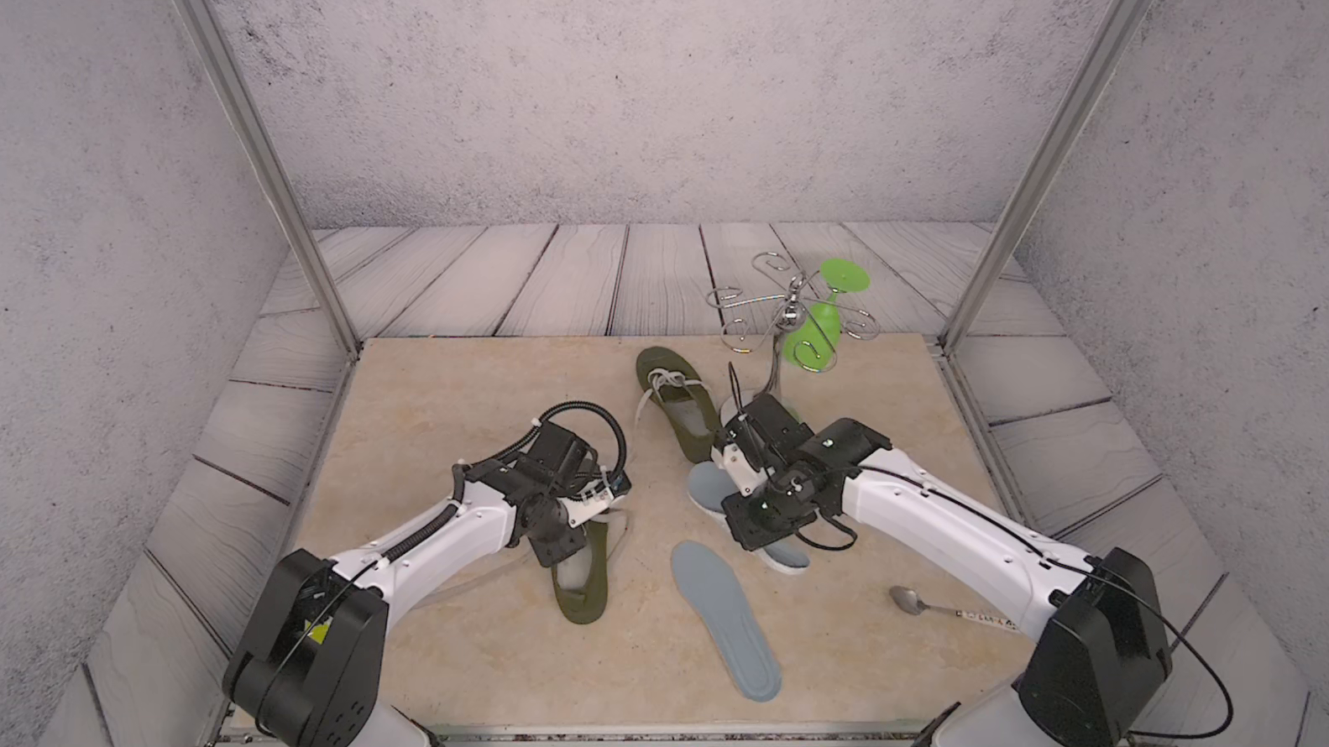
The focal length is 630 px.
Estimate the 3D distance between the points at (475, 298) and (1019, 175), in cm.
94.0
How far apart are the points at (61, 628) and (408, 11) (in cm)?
80.7
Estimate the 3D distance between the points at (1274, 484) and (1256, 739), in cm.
28.2
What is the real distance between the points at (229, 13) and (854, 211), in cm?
95.5
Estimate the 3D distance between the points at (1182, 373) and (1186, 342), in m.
0.037
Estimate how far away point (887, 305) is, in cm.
122.2
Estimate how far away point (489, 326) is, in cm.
125.7
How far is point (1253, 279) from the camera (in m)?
0.674
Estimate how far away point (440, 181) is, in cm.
102.1
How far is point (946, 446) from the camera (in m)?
1.078
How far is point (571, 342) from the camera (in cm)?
124.8
